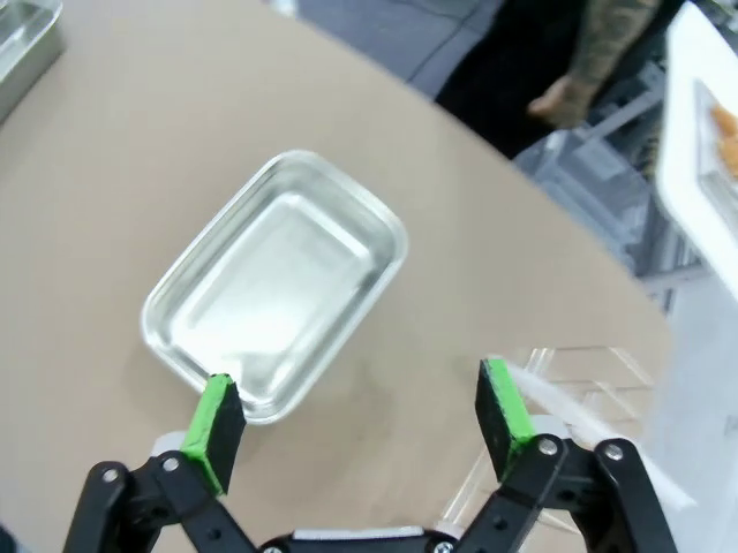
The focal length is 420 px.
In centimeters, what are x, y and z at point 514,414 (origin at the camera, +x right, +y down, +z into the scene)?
(4.1, 3.6, 11.0)

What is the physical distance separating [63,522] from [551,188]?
1.634 m

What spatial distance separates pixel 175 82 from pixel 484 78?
62.4 centimetres

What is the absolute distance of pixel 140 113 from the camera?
0.342 m

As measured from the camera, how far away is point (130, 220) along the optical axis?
0.322m

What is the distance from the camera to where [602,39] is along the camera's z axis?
495mm

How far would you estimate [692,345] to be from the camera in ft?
4.519

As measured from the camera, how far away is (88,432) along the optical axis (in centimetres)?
27.8

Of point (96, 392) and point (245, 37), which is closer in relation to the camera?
point (96, 392)

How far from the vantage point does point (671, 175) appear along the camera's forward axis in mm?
536

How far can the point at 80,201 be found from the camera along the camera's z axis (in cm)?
31.3

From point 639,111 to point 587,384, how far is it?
1.607m

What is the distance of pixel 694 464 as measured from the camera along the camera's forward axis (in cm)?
104.6

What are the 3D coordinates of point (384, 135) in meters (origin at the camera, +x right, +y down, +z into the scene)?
(0.016, -0.149, 0.401)

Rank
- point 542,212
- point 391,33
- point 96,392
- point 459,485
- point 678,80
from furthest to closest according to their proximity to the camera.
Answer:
point 391,33
point 678,80
point 542,212
point 459,485
point 96,392

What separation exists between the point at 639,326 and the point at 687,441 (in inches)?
47.12

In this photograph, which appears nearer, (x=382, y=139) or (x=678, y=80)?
(x=382, y=139)

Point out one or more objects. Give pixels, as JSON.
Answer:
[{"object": "bread", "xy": [724, 125]}]
